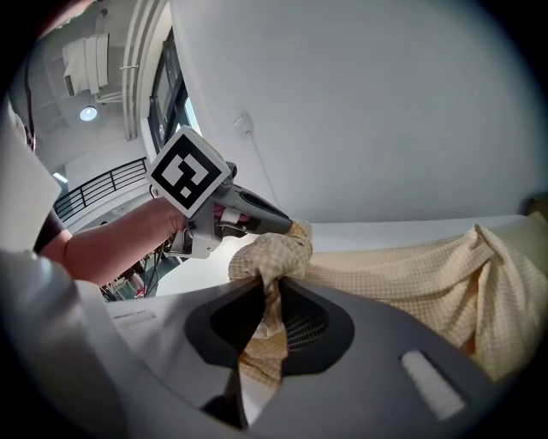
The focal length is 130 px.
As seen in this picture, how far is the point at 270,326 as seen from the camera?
0.096 m

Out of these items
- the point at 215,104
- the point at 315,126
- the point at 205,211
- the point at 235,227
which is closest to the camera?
the point at 205,211

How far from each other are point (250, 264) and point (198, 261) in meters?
0.554

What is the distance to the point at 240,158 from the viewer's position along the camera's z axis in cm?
63.8

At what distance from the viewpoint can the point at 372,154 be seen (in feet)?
1.017

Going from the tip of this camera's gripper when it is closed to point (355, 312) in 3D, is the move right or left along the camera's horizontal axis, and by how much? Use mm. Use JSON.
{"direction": "right", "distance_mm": 48}

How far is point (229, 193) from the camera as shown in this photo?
0.157 metres

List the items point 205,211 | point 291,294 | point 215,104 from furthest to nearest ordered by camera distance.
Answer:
point 215,104 → point 205,211 → point 291,294

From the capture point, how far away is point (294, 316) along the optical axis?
0.082 meters

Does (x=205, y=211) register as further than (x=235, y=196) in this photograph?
No

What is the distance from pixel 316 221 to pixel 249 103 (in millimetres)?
596

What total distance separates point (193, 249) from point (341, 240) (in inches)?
12.35

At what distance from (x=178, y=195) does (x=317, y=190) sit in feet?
1.479

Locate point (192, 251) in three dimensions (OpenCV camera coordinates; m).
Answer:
(-0.115, 0.049, 0.158)

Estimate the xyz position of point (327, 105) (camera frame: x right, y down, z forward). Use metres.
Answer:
(0.163, -0.343, 0.314)

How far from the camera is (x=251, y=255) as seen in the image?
10.9 centimetres

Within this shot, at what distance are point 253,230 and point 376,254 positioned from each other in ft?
0.769

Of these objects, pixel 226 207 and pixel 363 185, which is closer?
pixel 226 207

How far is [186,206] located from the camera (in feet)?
0.366

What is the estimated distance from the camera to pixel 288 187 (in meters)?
0.543

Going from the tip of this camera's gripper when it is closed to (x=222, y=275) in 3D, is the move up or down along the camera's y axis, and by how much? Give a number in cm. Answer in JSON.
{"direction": "down", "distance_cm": 12.6}

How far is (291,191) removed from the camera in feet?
1.785

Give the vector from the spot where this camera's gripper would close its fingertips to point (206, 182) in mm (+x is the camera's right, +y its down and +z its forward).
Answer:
(-56, -84, 3)

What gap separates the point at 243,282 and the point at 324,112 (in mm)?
481

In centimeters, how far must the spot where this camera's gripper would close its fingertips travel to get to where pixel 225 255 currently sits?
44.2

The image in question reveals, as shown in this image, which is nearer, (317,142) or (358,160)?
(358,160)

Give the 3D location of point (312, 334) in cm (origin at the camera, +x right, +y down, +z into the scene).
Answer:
(2.3, 7.4, 6.2)
